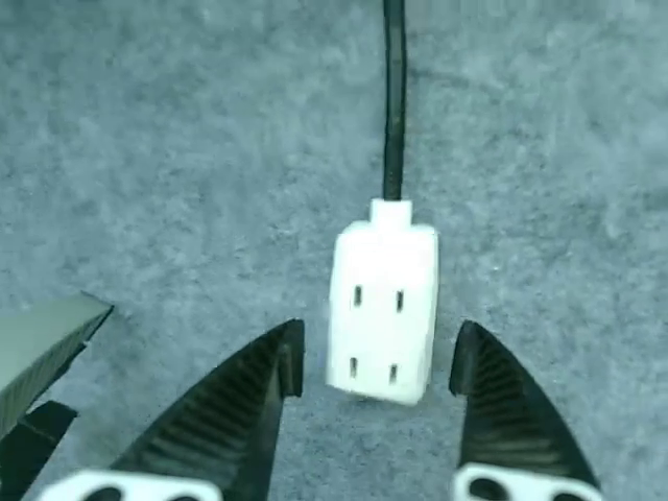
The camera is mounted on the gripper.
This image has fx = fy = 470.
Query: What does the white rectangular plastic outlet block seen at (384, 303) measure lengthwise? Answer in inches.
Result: Around 2.3 in
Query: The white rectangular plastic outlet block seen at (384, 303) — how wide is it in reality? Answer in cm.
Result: Around 3.1 cm
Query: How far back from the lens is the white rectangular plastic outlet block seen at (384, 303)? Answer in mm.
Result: Around 132 mm
